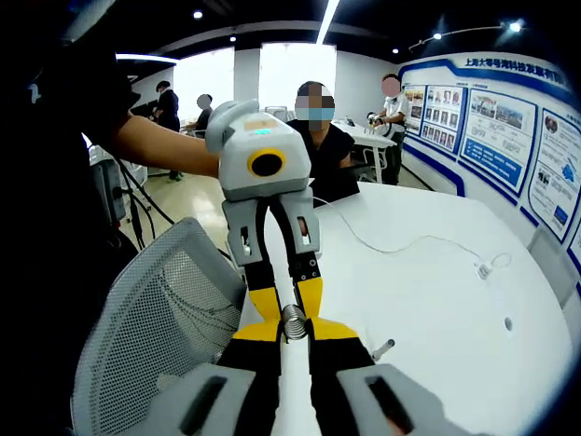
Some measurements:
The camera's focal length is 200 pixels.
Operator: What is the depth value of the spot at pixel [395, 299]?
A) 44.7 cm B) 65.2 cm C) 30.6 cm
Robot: C
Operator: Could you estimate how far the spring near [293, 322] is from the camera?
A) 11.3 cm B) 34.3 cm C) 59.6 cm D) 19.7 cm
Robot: A
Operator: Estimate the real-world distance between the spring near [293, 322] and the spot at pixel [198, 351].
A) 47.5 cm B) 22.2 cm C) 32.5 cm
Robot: B
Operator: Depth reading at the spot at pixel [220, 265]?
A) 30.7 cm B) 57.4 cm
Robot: A
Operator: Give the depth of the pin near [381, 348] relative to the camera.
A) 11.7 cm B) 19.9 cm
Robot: B
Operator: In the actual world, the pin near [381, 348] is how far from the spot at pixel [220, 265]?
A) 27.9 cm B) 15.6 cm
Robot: A
